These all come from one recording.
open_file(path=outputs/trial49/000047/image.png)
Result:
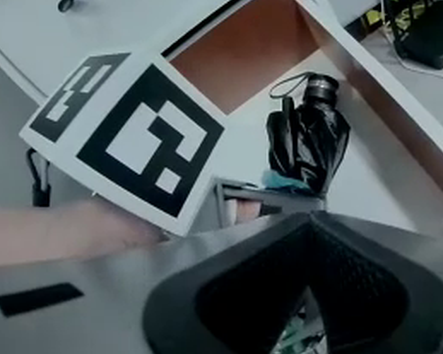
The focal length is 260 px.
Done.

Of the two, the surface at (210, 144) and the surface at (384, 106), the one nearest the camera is the surface at (210, 144).
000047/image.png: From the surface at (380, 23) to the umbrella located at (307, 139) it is 75.4 cm.
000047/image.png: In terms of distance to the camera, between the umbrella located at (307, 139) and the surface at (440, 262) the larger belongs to the umbrella located at (307, 139).
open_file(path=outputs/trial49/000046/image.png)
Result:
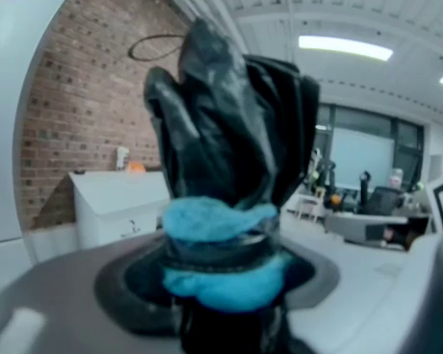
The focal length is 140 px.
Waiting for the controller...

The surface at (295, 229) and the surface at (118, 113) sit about 275.6 cm from each other.
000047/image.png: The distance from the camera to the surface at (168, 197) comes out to 12.7 cm.
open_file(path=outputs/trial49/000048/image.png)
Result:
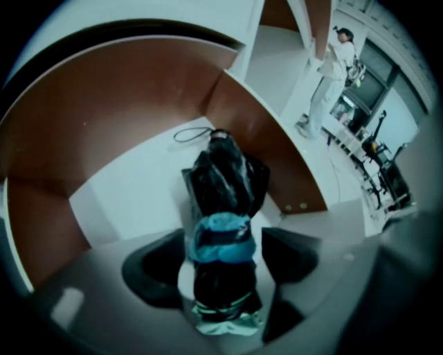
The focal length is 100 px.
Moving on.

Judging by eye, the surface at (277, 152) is 14.0 cm from the camera.
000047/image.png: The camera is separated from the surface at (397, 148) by 22.5 cm.
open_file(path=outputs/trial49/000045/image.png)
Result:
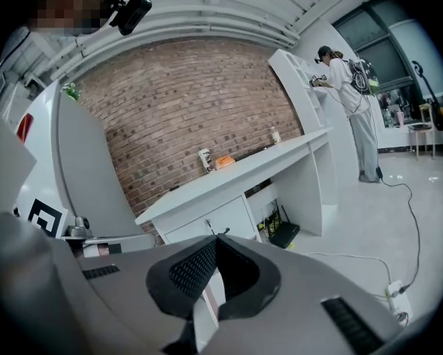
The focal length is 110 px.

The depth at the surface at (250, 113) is 104.7 cm.
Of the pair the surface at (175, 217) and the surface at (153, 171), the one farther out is the surface at (153, 171).
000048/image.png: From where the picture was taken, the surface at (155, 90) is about 8.0 cm away.
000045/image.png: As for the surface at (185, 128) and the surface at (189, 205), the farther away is the surface at (185, 128).
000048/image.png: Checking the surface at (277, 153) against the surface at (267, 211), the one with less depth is the surface at (277, 153).
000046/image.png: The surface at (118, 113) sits 88.7 cm from the camera.
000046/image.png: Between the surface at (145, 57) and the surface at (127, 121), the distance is 58.3 cm.
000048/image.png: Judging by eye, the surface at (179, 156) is 14.8 cm from the camera.
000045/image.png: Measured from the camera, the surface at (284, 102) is 121.4 cm away.
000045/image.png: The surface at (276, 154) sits 38.4 cm from the camera.
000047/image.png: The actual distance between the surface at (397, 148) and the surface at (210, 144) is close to 20.2 cm.
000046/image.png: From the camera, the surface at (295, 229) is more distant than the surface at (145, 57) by 133.7 cm.
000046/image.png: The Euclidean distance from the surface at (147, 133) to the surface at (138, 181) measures 51.9 cm.
